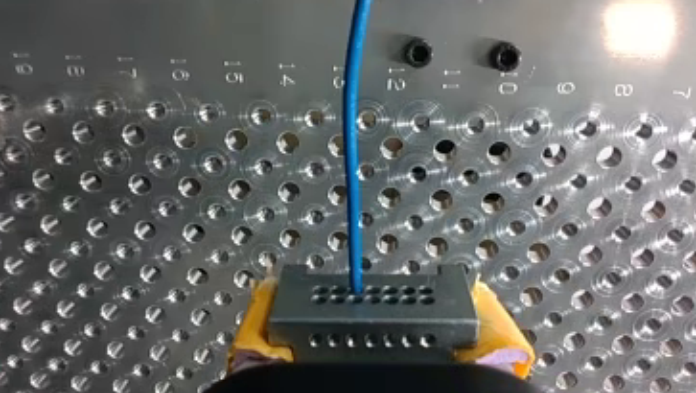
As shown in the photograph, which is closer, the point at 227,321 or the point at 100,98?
the point at 100,98

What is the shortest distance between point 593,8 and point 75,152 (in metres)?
0.20

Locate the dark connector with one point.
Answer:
(372,311)

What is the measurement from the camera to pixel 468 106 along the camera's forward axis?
0.694 feet

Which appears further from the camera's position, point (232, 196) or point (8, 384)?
point (8, 384)

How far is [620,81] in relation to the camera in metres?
0.20

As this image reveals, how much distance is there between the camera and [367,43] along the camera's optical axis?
20.8 cm

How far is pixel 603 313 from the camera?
23.4 cm

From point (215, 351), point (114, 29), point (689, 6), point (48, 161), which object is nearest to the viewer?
point (689, 6)

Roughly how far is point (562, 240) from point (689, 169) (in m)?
0.05

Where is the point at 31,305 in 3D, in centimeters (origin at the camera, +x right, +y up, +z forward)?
(-14.1, -4.9, 26.0)

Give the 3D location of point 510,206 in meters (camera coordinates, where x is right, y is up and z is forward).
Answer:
(0.063, -0.004, 0.222)

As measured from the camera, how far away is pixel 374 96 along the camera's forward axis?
21.4cm

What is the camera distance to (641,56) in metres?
0.20

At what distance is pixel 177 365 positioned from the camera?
0.26 meters

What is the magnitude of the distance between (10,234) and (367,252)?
151mm

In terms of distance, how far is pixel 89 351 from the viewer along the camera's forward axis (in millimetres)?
265

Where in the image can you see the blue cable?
(353,137)

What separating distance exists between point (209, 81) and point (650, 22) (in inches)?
6.15
